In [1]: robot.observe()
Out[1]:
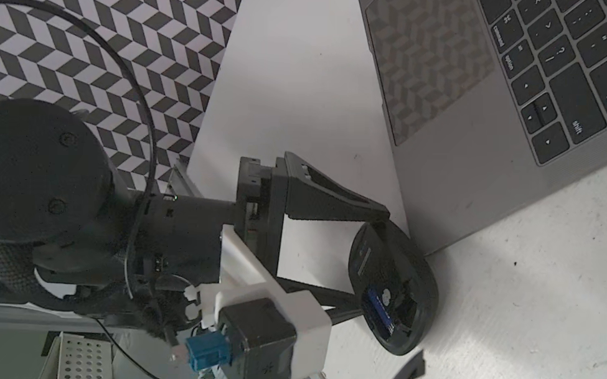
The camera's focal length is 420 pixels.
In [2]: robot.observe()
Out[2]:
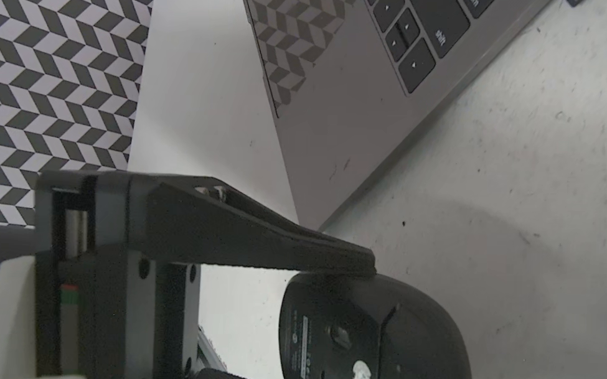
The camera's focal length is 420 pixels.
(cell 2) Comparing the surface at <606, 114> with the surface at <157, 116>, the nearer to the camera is the surface at <606, 114>.
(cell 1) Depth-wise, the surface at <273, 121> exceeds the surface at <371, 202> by 18.7 cm.
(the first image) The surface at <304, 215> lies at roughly 25.7 cm from the camera.
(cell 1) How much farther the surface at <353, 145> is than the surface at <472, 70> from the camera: 7.5 cm.
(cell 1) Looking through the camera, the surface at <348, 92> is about 35.9 cm away.
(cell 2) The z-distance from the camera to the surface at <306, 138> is 24.1 cm.
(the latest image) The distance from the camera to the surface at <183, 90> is 41.9 cm.
